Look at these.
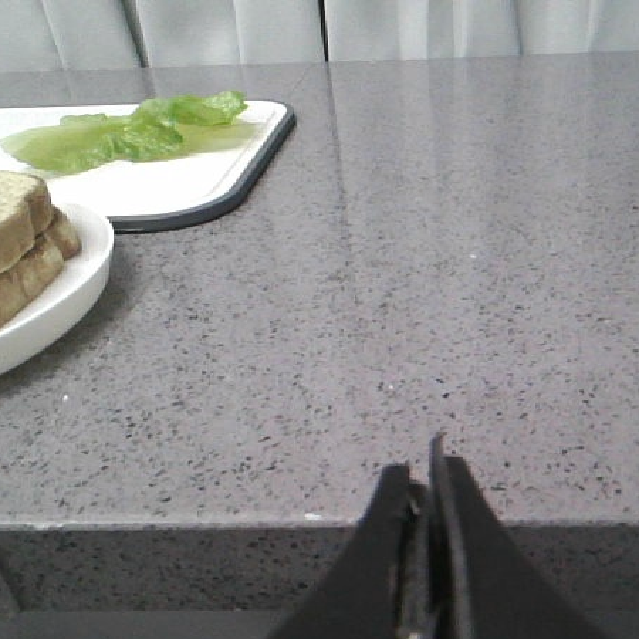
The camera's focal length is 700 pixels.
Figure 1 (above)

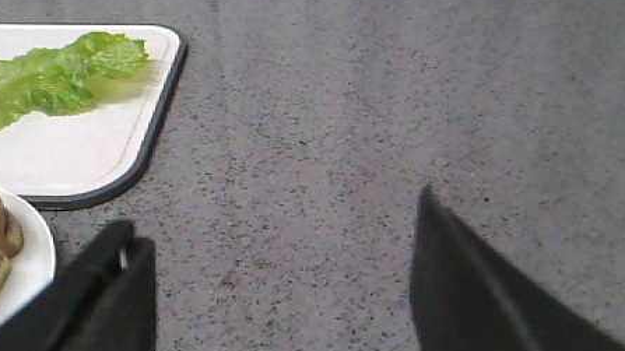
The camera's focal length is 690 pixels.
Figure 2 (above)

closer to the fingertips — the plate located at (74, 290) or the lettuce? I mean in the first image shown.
the plate

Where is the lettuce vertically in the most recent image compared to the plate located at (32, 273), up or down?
up

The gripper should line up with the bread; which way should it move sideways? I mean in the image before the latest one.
left

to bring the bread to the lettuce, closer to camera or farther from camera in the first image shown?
farther

